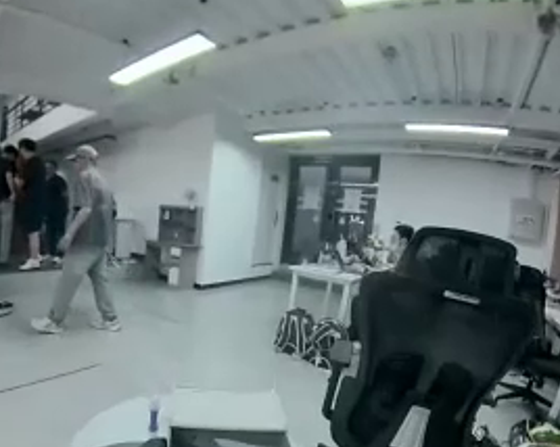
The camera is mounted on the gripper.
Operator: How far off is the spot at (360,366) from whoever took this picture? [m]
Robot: ~0.98 m
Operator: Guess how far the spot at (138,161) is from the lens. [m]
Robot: ~4.81 m
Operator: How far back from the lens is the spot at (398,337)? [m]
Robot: ~0.89 m
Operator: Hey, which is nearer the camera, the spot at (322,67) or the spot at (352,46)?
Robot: The spot at (352,46)
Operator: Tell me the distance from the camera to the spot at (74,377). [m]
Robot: ~1.56 m
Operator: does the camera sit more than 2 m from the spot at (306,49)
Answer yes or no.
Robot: Yes
